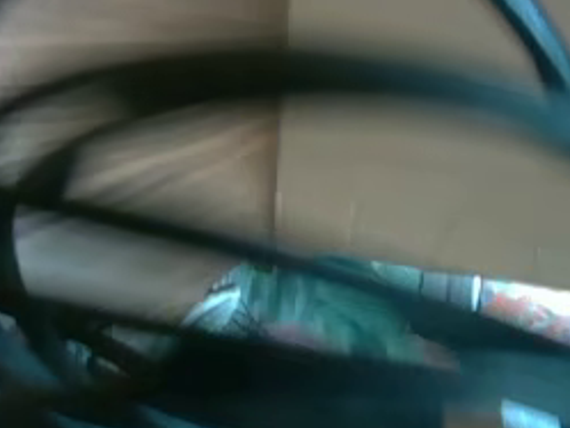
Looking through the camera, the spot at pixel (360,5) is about 33.9 inches away.
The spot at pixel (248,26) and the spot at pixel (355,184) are 9.1 inches apart.
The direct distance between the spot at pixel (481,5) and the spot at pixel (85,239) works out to 19.2 inches.
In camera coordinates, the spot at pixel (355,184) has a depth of 36.2 inches.
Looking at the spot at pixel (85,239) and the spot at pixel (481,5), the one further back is the spot at pixel (481,5).
